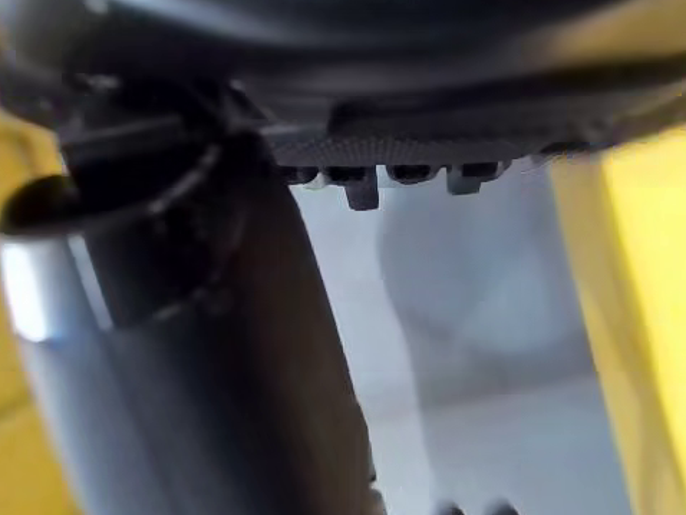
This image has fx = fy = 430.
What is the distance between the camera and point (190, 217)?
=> 4.9 centimetres.
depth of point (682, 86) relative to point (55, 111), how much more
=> 2.0 centimetres.
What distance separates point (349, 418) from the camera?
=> 7.4 centimetres.
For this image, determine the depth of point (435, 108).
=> 6.7 centimetres.
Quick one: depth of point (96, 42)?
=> 5.3 centimetres.
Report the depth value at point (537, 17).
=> 5.4 centimetres.
